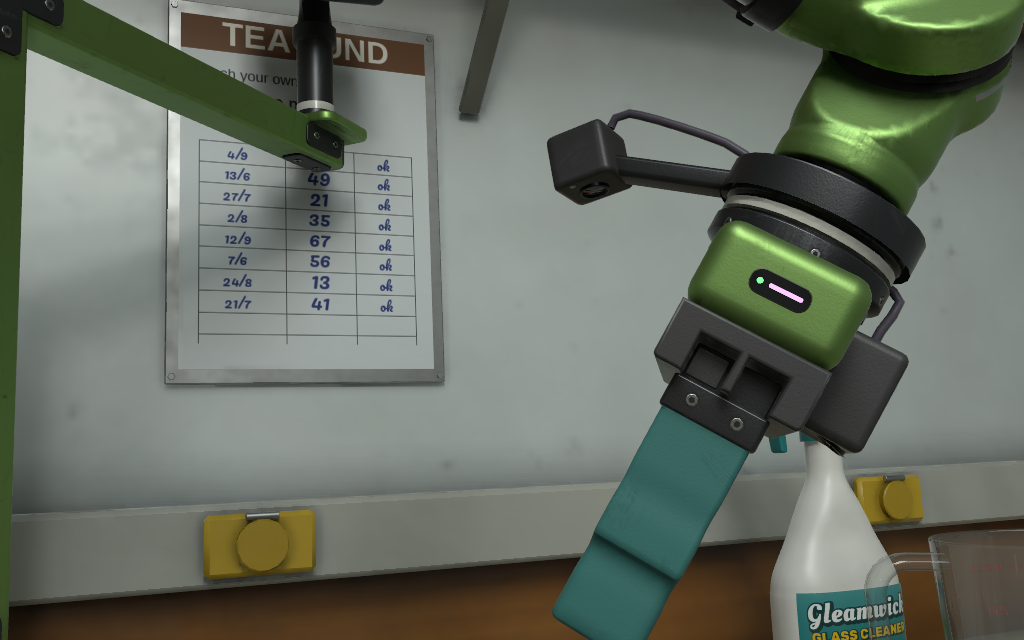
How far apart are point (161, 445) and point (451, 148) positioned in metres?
0.36

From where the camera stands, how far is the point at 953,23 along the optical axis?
11.84 inches

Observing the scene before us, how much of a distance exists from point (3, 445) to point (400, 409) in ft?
1.30

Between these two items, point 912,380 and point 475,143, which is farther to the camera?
point 912,380

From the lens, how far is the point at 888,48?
31.1cm

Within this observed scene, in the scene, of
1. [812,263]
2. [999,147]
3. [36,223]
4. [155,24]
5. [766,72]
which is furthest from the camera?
[999,147]

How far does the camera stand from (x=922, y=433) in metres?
1.05

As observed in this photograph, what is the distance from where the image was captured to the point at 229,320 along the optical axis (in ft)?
2.55

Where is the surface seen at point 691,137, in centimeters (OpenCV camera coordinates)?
(18.3, -18.7, 98.8)

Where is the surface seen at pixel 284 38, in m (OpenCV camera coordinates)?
(-0.195, -0.242, 0.830)

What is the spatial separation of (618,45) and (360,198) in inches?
12.70

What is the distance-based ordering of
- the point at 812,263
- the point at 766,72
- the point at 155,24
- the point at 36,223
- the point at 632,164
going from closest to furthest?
the point at 812,263 → the point at 632,164 → the point at 36,223 → the point at 155,24 → the point at 766,72

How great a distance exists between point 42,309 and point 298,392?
202mm

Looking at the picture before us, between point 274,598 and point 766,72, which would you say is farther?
point 766,72

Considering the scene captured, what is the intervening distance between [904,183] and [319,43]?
540 millimetres

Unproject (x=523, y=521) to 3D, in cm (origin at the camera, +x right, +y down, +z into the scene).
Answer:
(1.0, 16.7, 80.0)

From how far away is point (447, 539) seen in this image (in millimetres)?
773

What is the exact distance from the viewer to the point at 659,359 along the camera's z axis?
0.29m

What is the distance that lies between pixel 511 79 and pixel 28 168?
1.394 feet

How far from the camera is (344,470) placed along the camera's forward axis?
0.80 meters

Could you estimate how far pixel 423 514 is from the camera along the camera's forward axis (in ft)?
2.52

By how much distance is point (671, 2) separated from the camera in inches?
39.54

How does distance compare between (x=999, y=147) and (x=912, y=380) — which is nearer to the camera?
(x=912, y=380)
